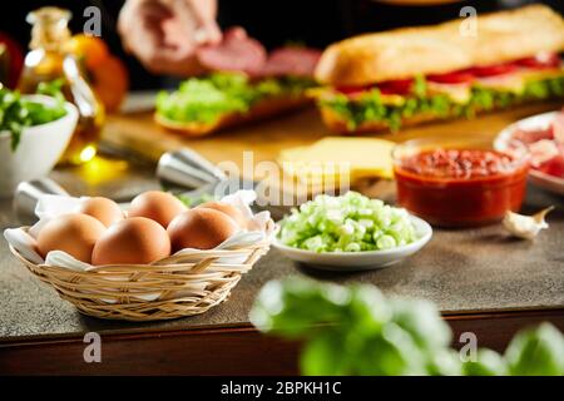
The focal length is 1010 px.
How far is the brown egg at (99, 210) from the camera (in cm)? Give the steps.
Edge pixels: (82, 198), (120, 220)
Physical span: about 8.2 cm
Apparent span = sqrt((120 - 82)^2 + (220 - 198)^2) = 44 px
Depth = focal length * physical span / apparent span = 1010 * 8.2 / 44 = 188.2 cm
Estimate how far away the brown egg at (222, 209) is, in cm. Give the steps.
Edge pixels: (201, 203), (246, 224)
Physical span: about 9.3 cm
Apparent span = sqrt((246 - 201)^2 + (224 - 203)^2) = 50 px
Depth = focal length * physical span / apparent span = 1010 * 9.3 / 50 = 187.9 cm
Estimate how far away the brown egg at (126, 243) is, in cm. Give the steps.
Edge pixels: (93, 247), (171, 247)
Physical span: about 13.2 cm
Apparent span = 171 - 93 = 78 px
Depth = focal length * physical span / apparent span = 1010 * 13.2 / 78 = 170.9 cm
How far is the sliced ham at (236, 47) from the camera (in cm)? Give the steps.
Edge pixels: (196, 54), (266, 54)
Physical span: about 25.5 cm
Apparent span = 266 - 196 = 70 px
Depth = focal length * physical span / apparent span = 1010 * 25.5 / 70 = 367.9 cm
